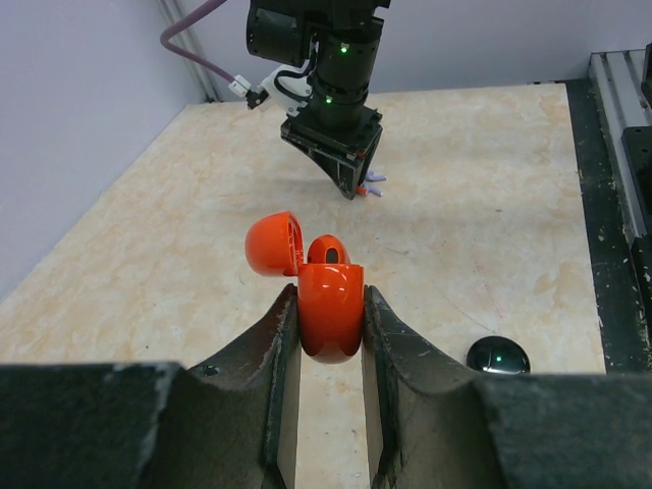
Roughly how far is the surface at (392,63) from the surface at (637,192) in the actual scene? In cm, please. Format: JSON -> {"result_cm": 45.0}
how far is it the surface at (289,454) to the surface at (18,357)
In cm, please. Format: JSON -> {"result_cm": 51.0}
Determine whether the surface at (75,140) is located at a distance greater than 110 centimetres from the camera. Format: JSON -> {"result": false}
